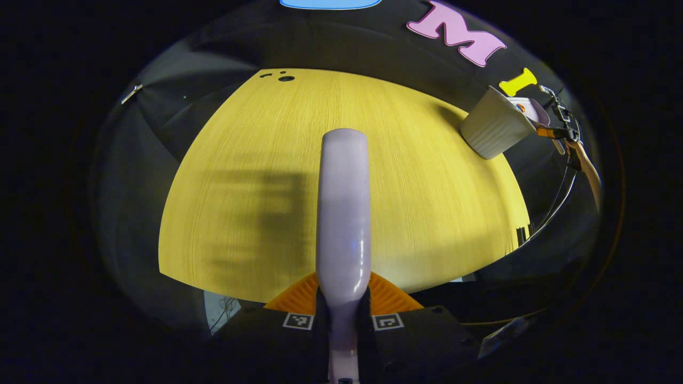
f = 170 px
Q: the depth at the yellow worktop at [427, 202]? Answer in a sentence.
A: The yellow worktop at [427, 202] is at a depth of 27.8 cm.
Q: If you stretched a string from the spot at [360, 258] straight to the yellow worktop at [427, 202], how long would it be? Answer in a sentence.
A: The vector from the spot at [360, 258] to the yellow worktop at [427, 202] has a length of 22.8 cm.
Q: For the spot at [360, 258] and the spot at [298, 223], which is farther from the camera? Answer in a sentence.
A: For the spot at [360, 258] versus the spot at [298, 223], the deeper object is the spot at [298, 223].
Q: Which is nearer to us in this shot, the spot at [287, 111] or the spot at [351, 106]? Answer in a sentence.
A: Of the spot at [287, 111] and the spot at [351, 106], the lower depth value goes to the spot at [287, 111].
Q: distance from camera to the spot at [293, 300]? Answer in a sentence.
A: The spot at [293, 300] appears at a camera distance of 8.9 cm.
